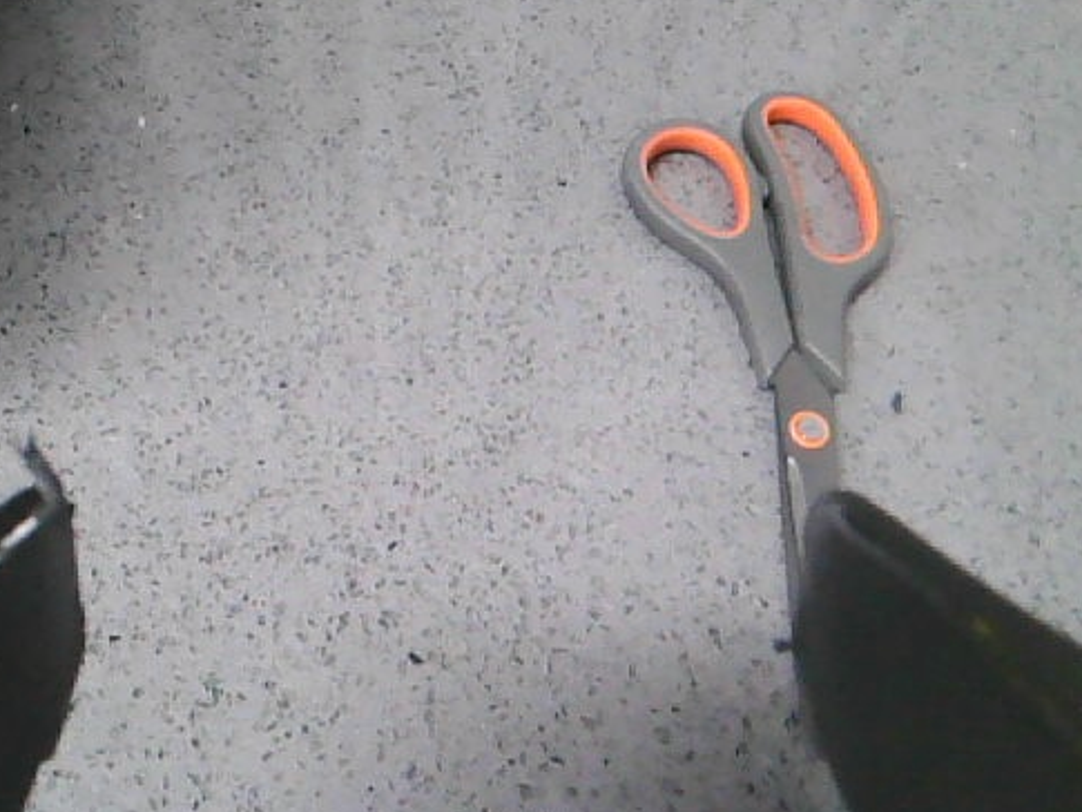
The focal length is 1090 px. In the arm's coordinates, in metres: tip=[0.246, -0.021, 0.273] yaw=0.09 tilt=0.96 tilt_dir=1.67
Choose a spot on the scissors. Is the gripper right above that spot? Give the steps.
Scissors: at (793, 288)
Spot straight below the gripper: (474, 805)
Gap right in the picture ~ 0.096 m
Gap up in the picture ~ 0.131 m
Picture right, in the arm's axes = (cos(yaw), sin(yaw)) = (cos(0.09), sin(0.09)) = (0.996, 0.090)
Picture up, in the arm's axes = (-sin(yaw), cos(yaw)) = (-0.090, 0.996)
Move = gap right * picture right + gap up * picture up = 0.096 * (0.996, 0.090) + 0.131 * (-0.090, 0.996) = (0.084, 0.139) m
Target = tip + move = (0.246, -0.021) + (0.084, 0.139) = (0.330, 0.118) m
Distance to move = sqrt(0.084**2 + 0.139**2) = 0.162 m
Lined up (within 0.02 m)? 0.162 >= 0.02, so no
